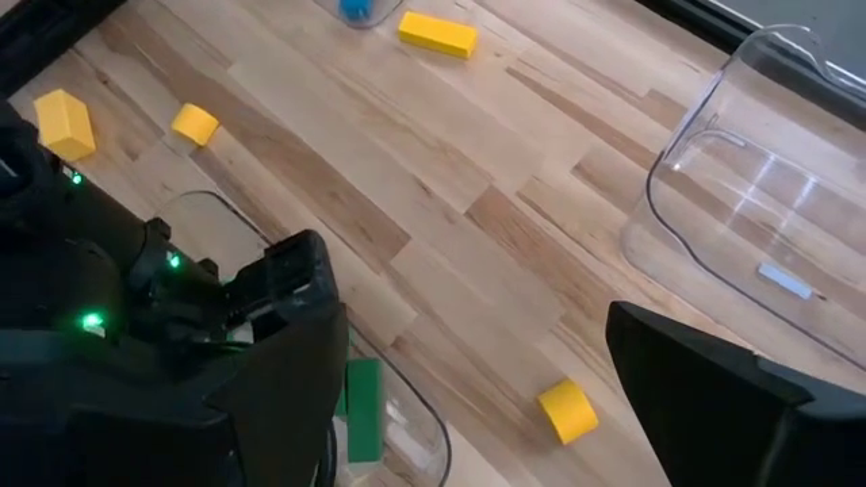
the small yellow block breadth	1.3in
